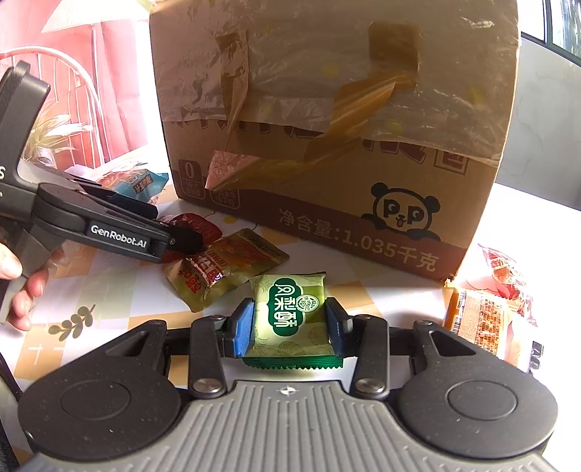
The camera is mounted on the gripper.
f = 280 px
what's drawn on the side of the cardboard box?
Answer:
there's a dark cartoon bear printed on it.
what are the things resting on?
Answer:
a white tabletop or cloth with a printed pattern
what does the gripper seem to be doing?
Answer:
it seems to be picking up a small wrapped packet with its two black jaws.
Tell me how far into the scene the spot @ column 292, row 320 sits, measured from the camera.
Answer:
12.6 cm
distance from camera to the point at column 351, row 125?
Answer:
13.8 cm
